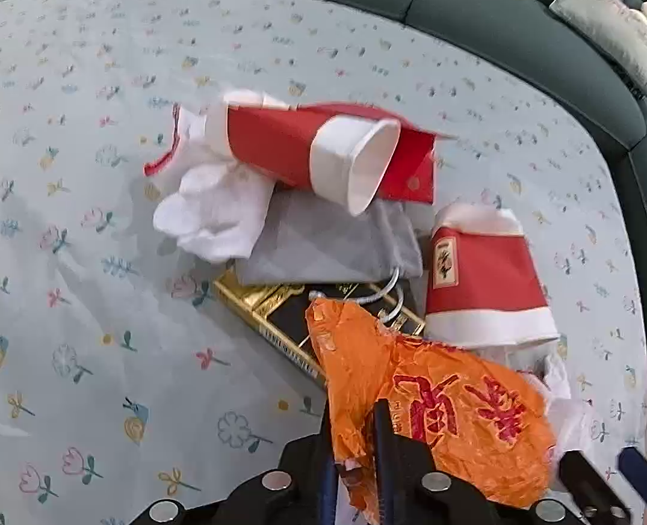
Q: The gold-edged box @ 277,313 closer than 0.2 m to the lens? (yes/no)
A: Yes
Q: Tell me how far into the scene the grey pouch @ 324,241 sits, measured from the camera. Use m.
A: Approx. 0.192 m
Q: i need the depth for the orange plastic wrapper @ 451,409
Use m.
A: Approx. 0.133 m
Q: How far away does the point at 167,329 sit from the point where this was shot, in m?
A: Approx. 0.172 m
Q: distance from camera to the point at 414,77, in m?
A: Approx. 0.318 m
